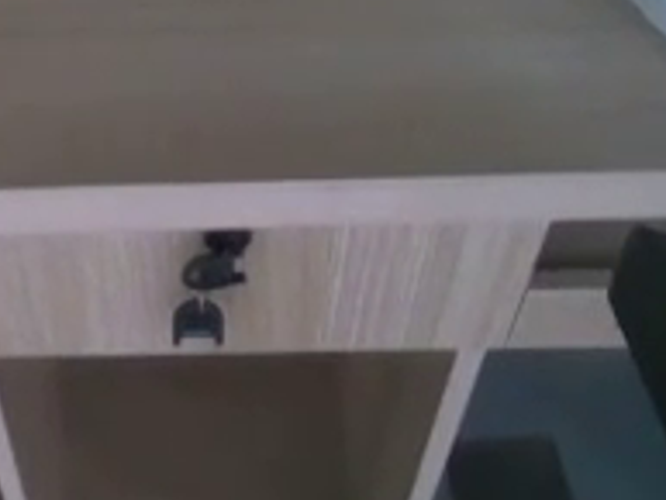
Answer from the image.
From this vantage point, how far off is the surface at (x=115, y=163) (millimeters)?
479 mm
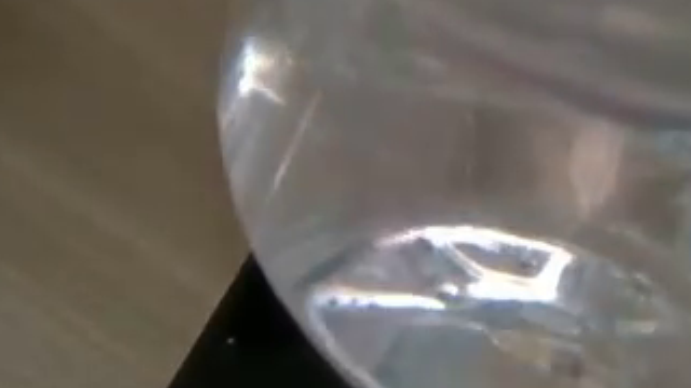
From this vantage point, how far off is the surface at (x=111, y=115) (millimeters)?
406 mm
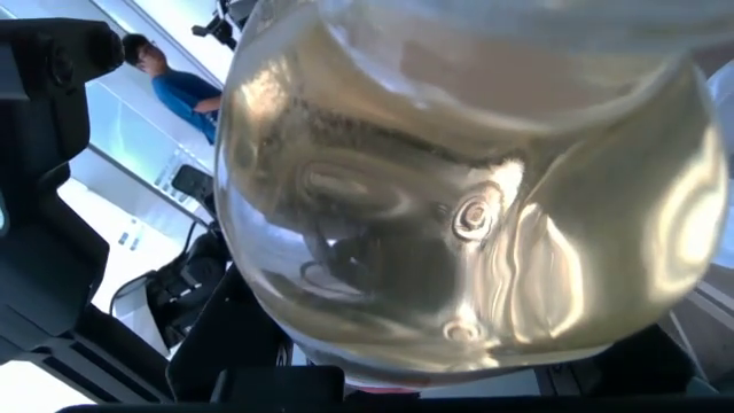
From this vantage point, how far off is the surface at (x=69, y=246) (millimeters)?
227 mm
